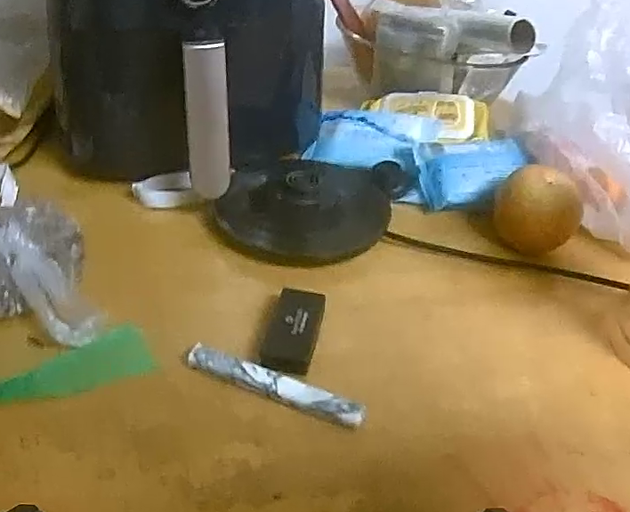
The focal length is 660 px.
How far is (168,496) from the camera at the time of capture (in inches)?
13.51

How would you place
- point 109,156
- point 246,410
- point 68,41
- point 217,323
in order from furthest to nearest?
point 109,156
point 68,41
point 217,323
point 246,410

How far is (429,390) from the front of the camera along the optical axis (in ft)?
1.385

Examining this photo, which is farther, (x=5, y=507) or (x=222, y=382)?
(x=222, y=382)

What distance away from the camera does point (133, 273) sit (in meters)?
0.493

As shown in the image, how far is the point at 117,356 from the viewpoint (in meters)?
0.421

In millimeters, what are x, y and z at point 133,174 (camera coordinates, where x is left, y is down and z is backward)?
(163, -77, -586)

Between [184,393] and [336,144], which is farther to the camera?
[336,144]

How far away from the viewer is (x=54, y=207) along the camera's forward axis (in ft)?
1.709

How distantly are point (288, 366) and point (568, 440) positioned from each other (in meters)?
0.190

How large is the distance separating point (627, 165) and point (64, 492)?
19.62 inches

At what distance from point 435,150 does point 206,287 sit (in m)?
0.252

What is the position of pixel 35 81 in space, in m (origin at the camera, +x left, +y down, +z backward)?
(0.279, -0.187, -0.617)

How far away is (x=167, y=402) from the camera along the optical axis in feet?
1.300

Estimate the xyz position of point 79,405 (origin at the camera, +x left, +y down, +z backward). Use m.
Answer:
(0.147, 0.091, -0.387)

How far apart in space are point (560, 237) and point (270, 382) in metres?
0.281

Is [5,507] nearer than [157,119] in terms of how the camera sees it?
Yes

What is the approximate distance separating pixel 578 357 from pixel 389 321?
5.73 inches

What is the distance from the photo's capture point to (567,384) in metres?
0.437

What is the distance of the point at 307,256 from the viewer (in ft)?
1.656

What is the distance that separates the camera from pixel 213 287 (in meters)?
0.487

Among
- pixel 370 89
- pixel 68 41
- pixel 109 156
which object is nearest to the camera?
pixel 68 41

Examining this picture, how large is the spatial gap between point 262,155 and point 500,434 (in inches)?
13.25
